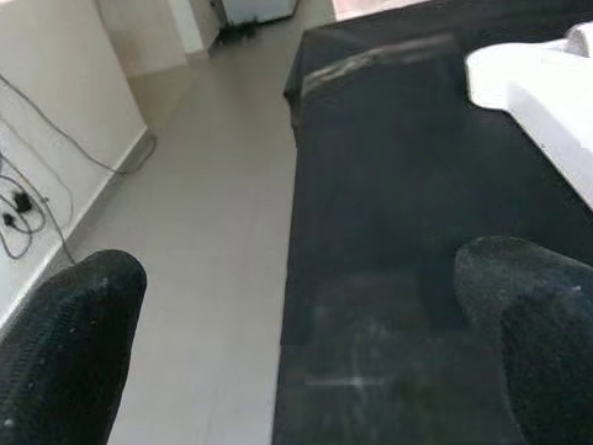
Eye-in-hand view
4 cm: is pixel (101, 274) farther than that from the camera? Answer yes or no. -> yes
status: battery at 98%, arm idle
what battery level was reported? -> 98%
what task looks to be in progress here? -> Unclear, gripper is open with nothing held
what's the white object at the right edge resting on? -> The black-covered surface
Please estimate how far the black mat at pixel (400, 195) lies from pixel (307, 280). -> Taking depth into account, the black mat at pixel (400, 195) and pixel (307, 280) are 8.7 cm apart.
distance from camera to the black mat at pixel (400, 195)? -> From the viewpoint of this photo, the black mat at pixel (400, 195) is 32.5 cm away.
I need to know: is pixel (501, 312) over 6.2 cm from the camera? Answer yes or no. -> yes
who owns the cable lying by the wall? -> Can't tell from the photo
